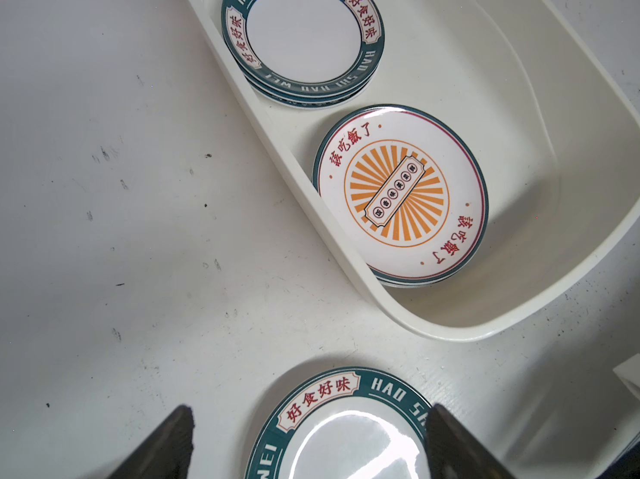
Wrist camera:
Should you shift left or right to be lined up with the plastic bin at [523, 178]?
right

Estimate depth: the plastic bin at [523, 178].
13.6 inches

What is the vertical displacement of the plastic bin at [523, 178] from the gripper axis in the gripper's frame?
up: 0.2 inches

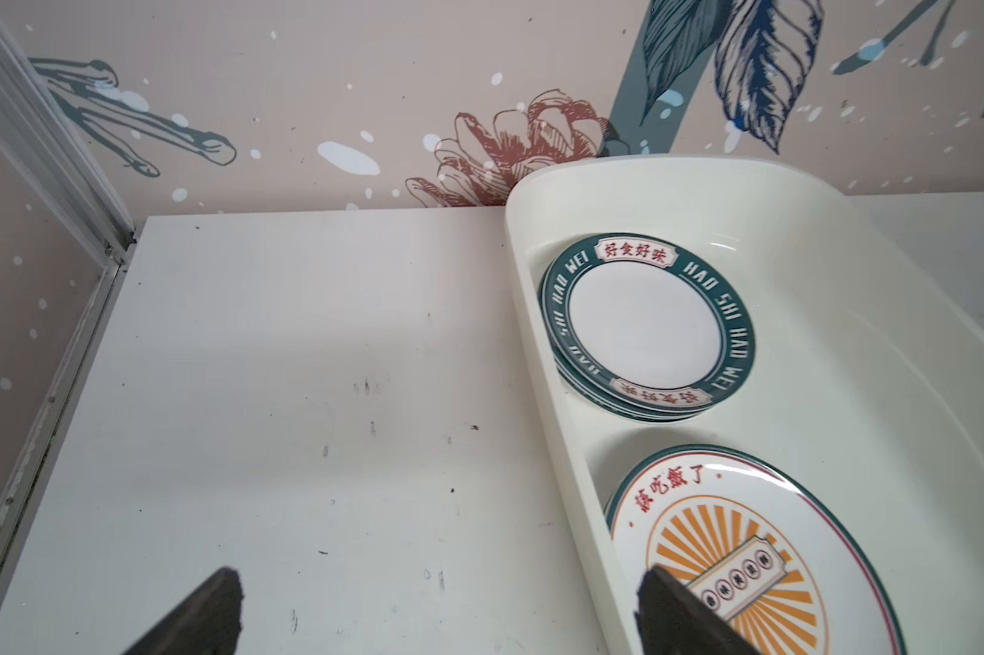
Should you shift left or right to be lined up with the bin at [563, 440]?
right

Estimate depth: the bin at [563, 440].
9.4 inches

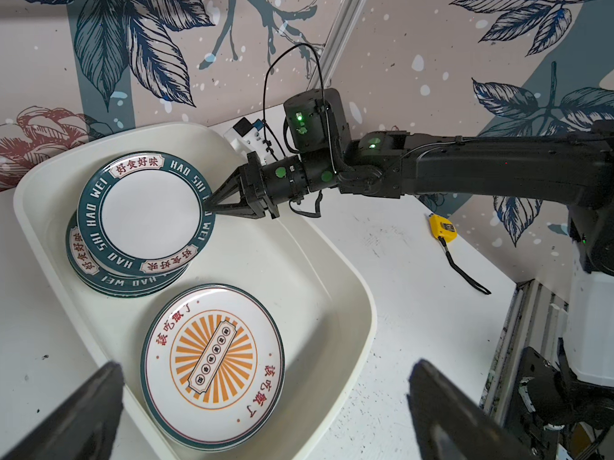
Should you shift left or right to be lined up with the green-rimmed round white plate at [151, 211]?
left

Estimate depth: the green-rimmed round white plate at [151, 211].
18.1 inches

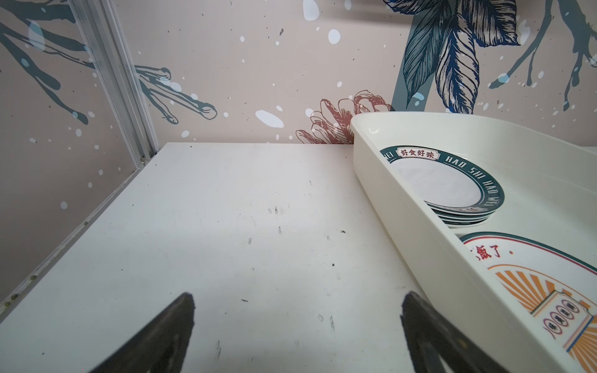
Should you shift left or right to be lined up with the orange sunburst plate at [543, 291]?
right

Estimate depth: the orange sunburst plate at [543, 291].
8.1 inches

